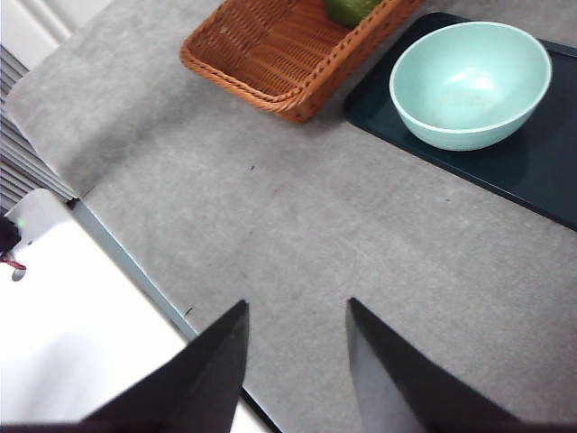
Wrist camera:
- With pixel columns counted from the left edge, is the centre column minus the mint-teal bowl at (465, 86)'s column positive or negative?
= negative
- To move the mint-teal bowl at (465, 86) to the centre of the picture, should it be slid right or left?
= left
